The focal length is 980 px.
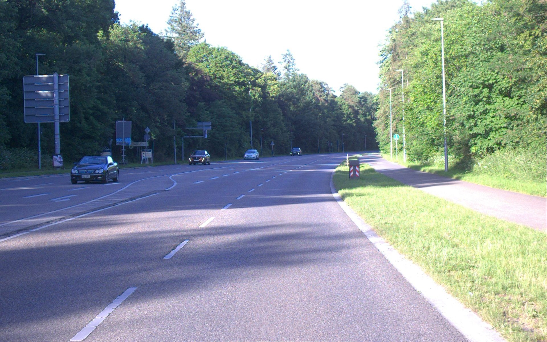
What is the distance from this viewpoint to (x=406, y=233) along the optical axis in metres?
18.3

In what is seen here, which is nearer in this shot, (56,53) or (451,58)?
(451,58)

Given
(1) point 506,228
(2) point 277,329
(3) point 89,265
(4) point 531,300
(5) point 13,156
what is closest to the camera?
(2) point 277,329

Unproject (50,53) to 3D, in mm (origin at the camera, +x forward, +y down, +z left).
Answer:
(77348, -8969, 17498)

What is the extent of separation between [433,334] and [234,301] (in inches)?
95.0

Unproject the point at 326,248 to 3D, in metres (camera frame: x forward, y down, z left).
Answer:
(15.88, 1.31, -0.90)

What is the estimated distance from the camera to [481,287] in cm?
1110

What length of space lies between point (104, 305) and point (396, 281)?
12.6 ft

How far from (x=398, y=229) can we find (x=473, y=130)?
104ft

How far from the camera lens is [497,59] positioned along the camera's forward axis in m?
45.6

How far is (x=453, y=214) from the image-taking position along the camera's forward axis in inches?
914

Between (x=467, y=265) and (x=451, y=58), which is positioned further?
(x=451, y=58)

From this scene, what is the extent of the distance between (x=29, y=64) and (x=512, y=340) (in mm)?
66862

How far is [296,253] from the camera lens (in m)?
15.2

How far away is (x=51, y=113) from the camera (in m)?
65.7

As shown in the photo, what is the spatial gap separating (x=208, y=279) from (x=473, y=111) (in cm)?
3807

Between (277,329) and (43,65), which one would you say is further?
(43,65)

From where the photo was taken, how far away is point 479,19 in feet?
173

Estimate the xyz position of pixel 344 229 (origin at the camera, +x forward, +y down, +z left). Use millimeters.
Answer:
(19771, 1246, -1484)

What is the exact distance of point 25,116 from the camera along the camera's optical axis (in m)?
72.9

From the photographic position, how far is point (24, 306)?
9900mm

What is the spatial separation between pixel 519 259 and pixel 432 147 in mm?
55477

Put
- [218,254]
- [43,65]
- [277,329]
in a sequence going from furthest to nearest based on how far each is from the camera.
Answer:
[43,65] > [218,254] > [277,329]
